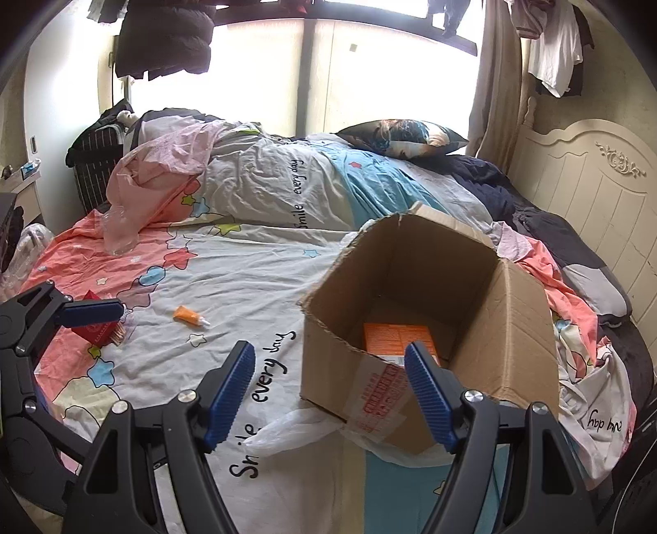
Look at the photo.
The depth of the point at (x=432, y=75) is 37.7 inches.
The distance separating the point at (x=515, y=281) and the point at (x=251, y=272) is roughly 16.5 inches.
From the camera's viewpoint, the farther of the point at (x=493, y=261) and the point at (x=480, y=89) is the point at (x=480, y=89).
From the lens, the point at (x=516, y=246) is about 21.7 inches away.
In camera coordinates, the point at (x=236, y=433) has a depth of 9.4 inches.
Looking through the camera, the point at (x=515, y=281) is about 9.5 inches away.
Seen from the camera, the point at (x=251, y=272) lies at a depth of 17.6 inches.
In the real scene, the point at (x=493, y=261) and the point at (x=432, y=75) are separated by 52.3 inches, point to point.
